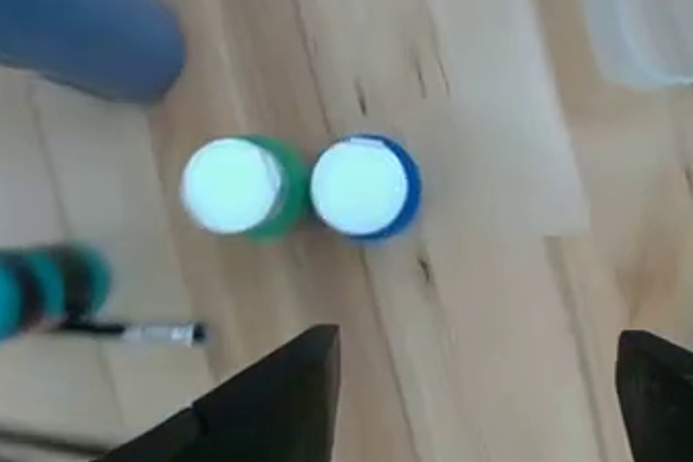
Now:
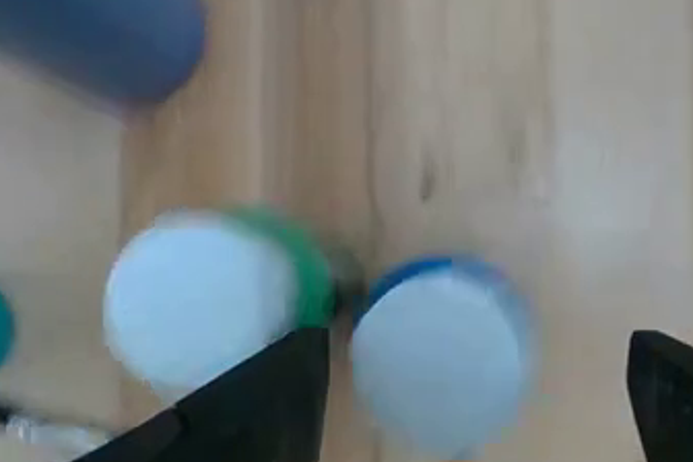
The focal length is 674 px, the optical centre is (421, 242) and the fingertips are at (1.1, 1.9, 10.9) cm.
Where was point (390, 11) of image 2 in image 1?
out of view
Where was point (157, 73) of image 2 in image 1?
[159, 68]
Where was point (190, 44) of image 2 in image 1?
[176, 44]
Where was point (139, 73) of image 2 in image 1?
[146, 68]
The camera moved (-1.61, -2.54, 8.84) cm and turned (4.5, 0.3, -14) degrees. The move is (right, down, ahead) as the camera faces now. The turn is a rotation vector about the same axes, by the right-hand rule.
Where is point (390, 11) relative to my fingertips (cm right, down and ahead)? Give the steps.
In image 1: out of view, so can't triangulate
Depth ≈ 20.2 cm
Right of the camera = (x − centre x) × depth ÷ focal length = (390 − 421) × 20.2 ÷ 674 = -0.9 cm
Down from the camera = (y − centre y) × depth ÷ focal length = (11 − 242) × 20.2 ÷ 674 = -6.9 cm
From the fingertips = (right, down, depth) − fingertips = (-0.9, -6.9, 20.2) − (1.1, 1.9, 10.9) = (-2.0, -8.8, 9.3) cm
Between the fingers? no
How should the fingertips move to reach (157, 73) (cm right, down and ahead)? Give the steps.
In image 1: (159, 68)
Lens distortion: small
With the camera's turn undone = (159, 68) rotated by (-4.5, -0.3, 14) degrees = (203, 66)
Disparity in x = 203 − 157 = 46 px
Pixels from centre = 203 − 421 = -218 px
Depth = (focal length × move right − pixels from centre × move ahead) ÷ disparity = (674 × (-1.61) − (-218) × 8.84) ÷ 46 = (-1085.14 − (-1927.12)) ÷ 46 = 841.98 ÷ 46 = 18.3 cm
Right of the camera = (x − centre x) × depth ÷ focal length = (157 − 421) × 18.3 ÷ 674 = -7.2 cm
Down from the camera = (y − centre y) × depth ÷ focal length = (73 − 242) × 18.3 ÷ 674 = -4.6 cm
From the fingertips = (right, down, depth) − fingertips = (-7.2, -4.6, 18.3) − (1.1, 1.9, 10.9) = (-8.3, -6.5, 7.4) cm
Between the fingers? no
